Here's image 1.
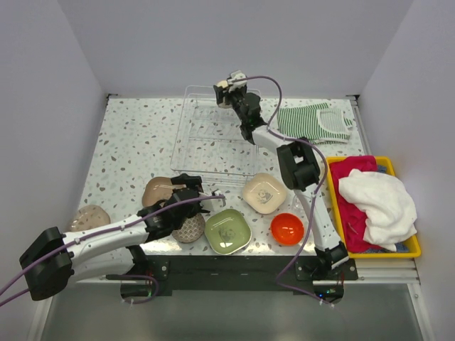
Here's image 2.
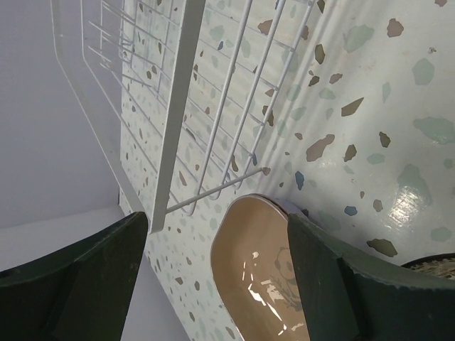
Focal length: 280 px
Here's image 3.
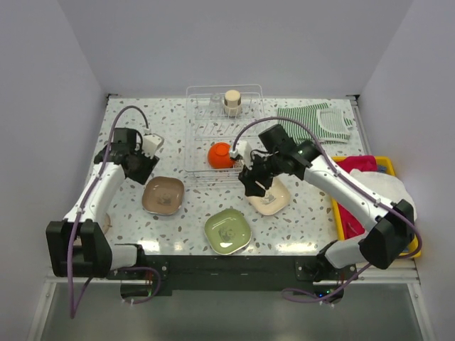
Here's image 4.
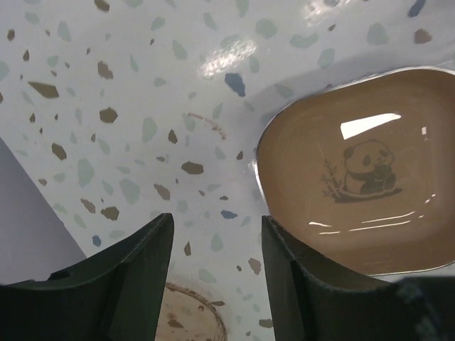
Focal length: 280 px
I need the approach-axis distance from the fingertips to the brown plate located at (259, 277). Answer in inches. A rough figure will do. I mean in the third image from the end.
1
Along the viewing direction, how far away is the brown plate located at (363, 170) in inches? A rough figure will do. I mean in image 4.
8
